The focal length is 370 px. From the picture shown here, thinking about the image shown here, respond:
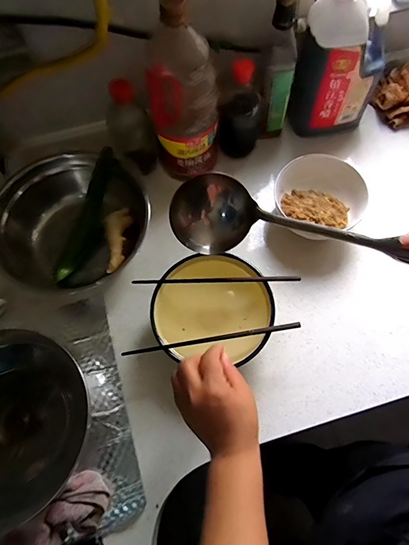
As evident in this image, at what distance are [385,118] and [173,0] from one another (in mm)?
504

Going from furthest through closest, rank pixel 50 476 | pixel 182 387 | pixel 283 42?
pixel 283 42
pixel 50 476
pixel 182 387

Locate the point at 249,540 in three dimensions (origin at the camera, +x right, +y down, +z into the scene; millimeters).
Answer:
(41, 244, 332)

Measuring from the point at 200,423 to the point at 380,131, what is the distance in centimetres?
67.8

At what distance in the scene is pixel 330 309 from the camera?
0.609m

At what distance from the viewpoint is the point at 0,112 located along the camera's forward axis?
0.611 metres

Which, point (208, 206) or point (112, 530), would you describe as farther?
point (112, 530)

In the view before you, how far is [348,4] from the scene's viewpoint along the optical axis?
0.540m

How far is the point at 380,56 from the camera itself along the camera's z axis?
2.077 ft

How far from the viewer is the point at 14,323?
631mm

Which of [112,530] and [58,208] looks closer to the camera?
[112,530]

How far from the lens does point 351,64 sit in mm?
593

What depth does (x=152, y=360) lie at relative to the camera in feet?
1.877

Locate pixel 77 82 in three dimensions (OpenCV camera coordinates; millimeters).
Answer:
(-223, -334, 642)

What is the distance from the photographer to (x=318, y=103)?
26.49 inches

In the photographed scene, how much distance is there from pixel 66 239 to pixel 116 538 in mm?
459

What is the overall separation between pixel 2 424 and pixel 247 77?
0.647m

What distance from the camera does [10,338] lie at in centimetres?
51.6

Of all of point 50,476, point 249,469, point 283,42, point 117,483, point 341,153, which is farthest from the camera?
point 341,153

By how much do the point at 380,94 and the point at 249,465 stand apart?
2.445ft

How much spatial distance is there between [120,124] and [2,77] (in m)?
0.186

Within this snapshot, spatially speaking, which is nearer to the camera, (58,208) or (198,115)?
(198,115)

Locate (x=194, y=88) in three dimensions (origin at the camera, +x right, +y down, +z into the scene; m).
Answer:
(-0.015, -0.268, 0.532)
